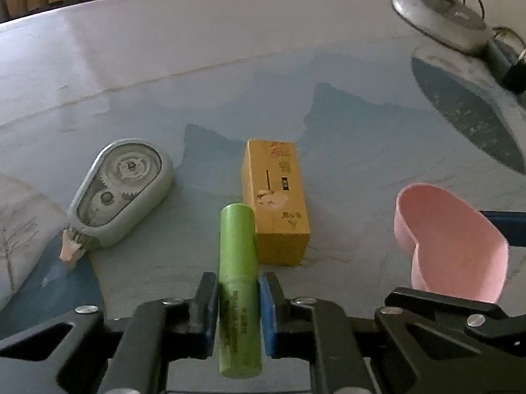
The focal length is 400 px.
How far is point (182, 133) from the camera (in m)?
0.287
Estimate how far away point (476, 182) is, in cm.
30.4
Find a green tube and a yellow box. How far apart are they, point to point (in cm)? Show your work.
Green tube: at (240, 358), depth: about 13.1 cm
Yellow box: at (272, 187), depth: about 22.5 cm
Difference in the image plane: about 6.4 cm
Depth difference = 22.5 - 13.1 = 9.4 cm
Total distance = sqrt(difference in the image plane^2 + depth difference^2) = sqrt(6.4^2 + 9.4^2) = 11.4 cm
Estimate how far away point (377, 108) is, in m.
0.344
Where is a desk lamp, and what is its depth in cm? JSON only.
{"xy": [427, 5], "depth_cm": 48.9}
